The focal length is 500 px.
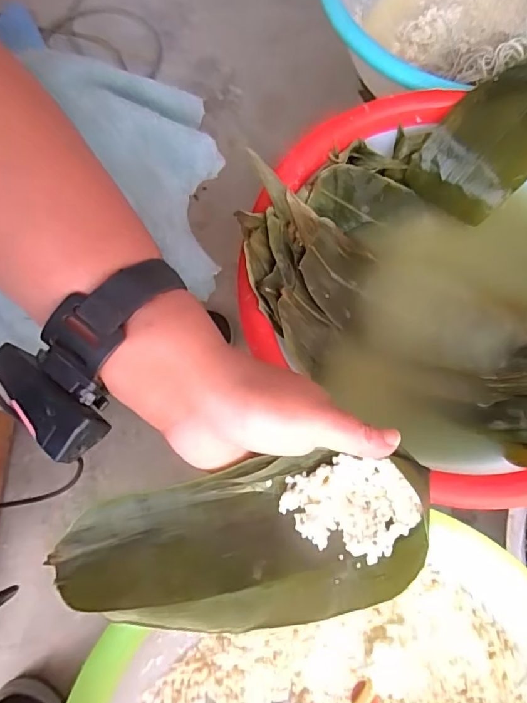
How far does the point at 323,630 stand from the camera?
40.3cm

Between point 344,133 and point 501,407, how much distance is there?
0.925 feet

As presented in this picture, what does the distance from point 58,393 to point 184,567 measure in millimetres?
121

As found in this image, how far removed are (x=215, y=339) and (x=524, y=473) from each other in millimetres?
261

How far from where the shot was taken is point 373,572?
301mm

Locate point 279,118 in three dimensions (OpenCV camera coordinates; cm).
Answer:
(3.4, -45.1, 94.0)

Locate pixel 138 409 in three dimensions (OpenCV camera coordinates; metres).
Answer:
(-0.066, 0.030, 0.276)

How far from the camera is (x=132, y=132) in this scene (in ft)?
1.106

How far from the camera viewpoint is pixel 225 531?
30.5cm

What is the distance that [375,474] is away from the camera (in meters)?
0.317

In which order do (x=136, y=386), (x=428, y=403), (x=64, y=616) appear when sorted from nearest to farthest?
(x=136, y=386), (x=428, y=403), (x=64, y=616)

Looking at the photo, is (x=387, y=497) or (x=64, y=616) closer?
(x=387, y=497)

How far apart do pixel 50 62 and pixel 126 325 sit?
19.3cm

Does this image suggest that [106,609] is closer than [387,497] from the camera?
Yes

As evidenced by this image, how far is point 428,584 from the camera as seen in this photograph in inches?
15.20

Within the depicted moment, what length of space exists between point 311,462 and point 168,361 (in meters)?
0.114

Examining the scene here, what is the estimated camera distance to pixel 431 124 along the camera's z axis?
1.471ft

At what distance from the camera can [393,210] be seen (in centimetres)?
48.9

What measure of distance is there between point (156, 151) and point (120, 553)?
0.865 ft

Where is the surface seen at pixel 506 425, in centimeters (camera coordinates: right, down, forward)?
(20.7, 6.1, 40.9)

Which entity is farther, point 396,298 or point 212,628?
point 396,298

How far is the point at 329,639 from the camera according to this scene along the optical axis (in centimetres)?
40.2

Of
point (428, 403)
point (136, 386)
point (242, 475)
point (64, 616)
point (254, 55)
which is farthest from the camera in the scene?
point (254, 55)
